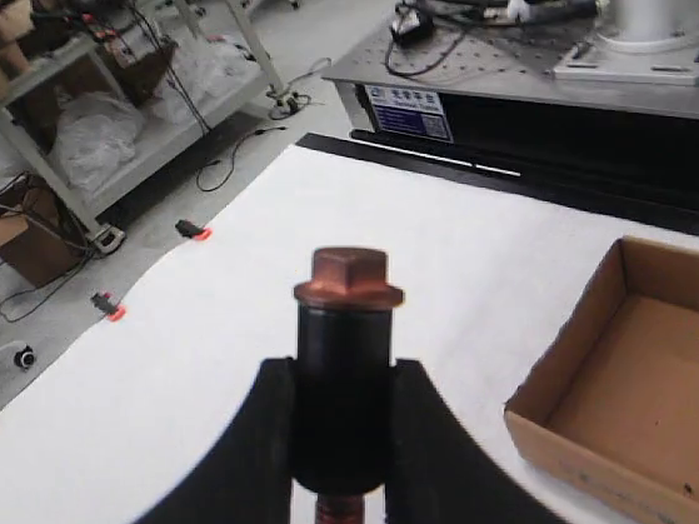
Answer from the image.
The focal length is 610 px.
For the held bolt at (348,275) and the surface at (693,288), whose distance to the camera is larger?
The surface at (693,288)
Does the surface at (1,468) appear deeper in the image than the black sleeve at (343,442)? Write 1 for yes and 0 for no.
1
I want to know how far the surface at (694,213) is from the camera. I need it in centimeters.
Approximately 46.3 cm
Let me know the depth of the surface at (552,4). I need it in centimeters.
Approximately 60.1 cm
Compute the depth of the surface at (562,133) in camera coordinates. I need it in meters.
Approximately 0.549 m
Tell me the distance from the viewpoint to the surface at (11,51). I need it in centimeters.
Approximately 199.5 cm
